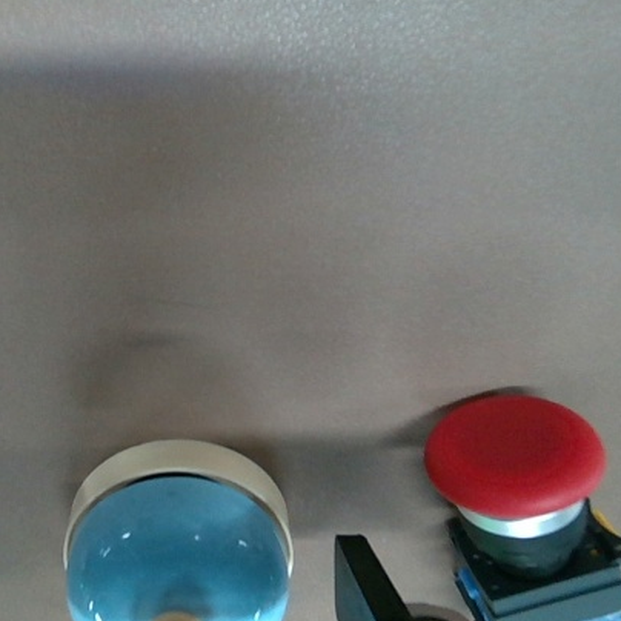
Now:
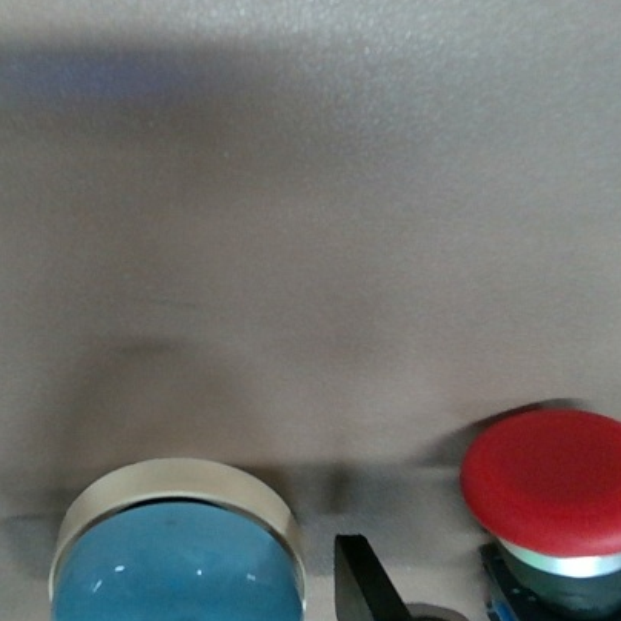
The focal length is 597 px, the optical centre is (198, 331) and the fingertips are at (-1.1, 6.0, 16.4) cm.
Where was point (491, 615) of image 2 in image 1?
[458, 583]
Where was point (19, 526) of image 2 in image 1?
[36, 501]
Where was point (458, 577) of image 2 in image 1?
[429, 548]
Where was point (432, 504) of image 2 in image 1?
[402, 480]
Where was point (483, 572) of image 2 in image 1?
[450, 544]
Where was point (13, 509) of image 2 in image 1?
[31, 486]
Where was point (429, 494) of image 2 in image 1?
[399, 471]
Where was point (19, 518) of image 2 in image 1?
[37, 494]
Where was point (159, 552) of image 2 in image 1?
[161, 520]
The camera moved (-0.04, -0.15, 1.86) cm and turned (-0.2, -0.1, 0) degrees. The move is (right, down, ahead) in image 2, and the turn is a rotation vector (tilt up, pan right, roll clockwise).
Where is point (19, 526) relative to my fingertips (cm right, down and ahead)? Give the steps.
Same point in image 1: (36, 501)
Lens distortion: small
Without the rotation = (36, 501) rotated by (0.2, 0.1, 0) degrees = (37, 499)
Shift in y = 499 - 526 = -27 px
Pixels from centre = 499 - 331 = 168 px
Depth = (focal length × move down - pixels from centre × move ahead) / shift = (597 × (-0.15) - 168 × 1.86) / (-27) = (-89.55 - 312.48) / (-27) = -402.03 / (-27) = 14.9 cm
Right of the camera = (x - centre x) × depth / focal length = (19 - 198) × 14.9 / 597 = -4.5 cm
Down from the camera = (y - centre y) × depth / focal length = (526 - 331) × 14.9 / 597 = 4.9 cm
From the fingertips = (right, down, depth) - fingertips = (-4.5, 4.9, 14.9) - (-1.1, 6.0, 16.4) = (-3.4, -1.1, -1.5) cm
Between the fingers? maybe
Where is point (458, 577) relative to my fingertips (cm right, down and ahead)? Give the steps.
Same point in image 1: (429, 548)
Lens distortion: small
Without the rotation = (429, 548) rotated by (0.2, 0.1, 0) degrees = (430, 546)
Shift in y = 546 - 577 = -31 px
Pixels from centre = 546 - 331 = 215 px
Depth = (focal length × move down - pixels from centre × move ahead) / shift = (597 × (-0.15) - 215 × 1.86) / (-31) = (-89.55 - 399.9) / (-31) = -489.45 / (-31) = 15.8 cm
Right of the camera = (x - centre x) × depth / focal length = (458 - 198) × 15.8 / 597 = 6.9 cm
Down from the camera = (y - centre y) × depth / focal length = (577 - 331) × 15.8 / 597 = 6.5 cm
From the fingertips = (right, down, depth) - fingertips = (6.9, 6.5, 15.8) - (-1.1, 6.0, 16.4) = (8.0, 0.5, -0.6) cm
Between the fingers? no
